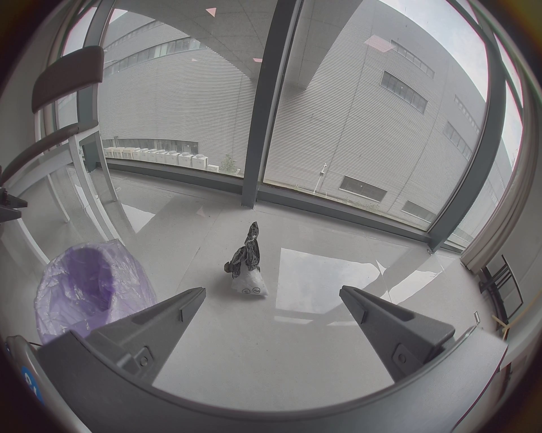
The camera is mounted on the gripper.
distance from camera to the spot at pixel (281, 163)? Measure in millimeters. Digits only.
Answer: 718
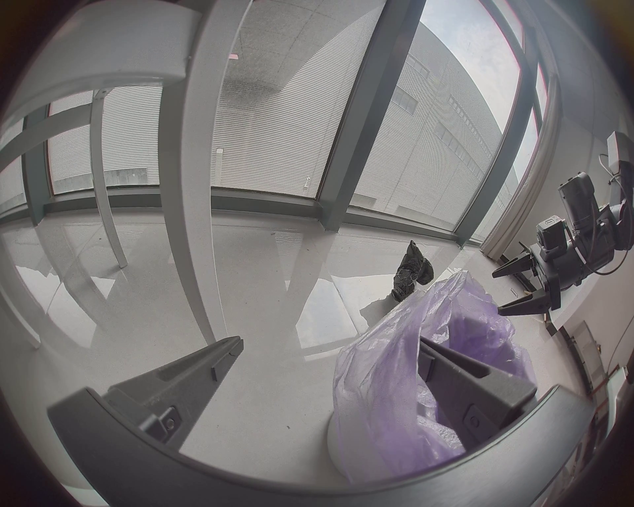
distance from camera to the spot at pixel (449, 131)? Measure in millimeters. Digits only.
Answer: 683
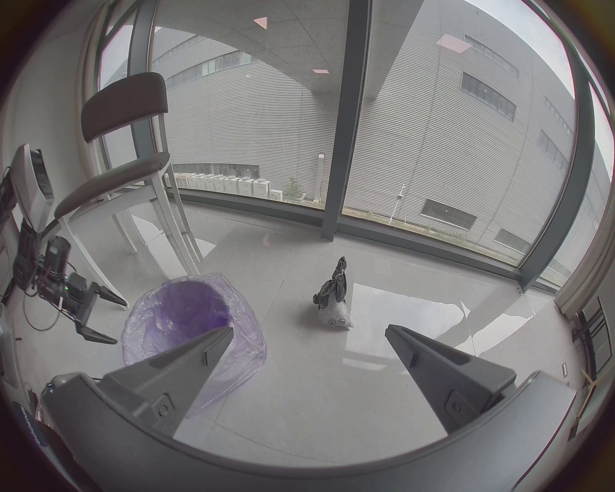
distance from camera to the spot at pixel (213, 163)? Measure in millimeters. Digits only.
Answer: 903
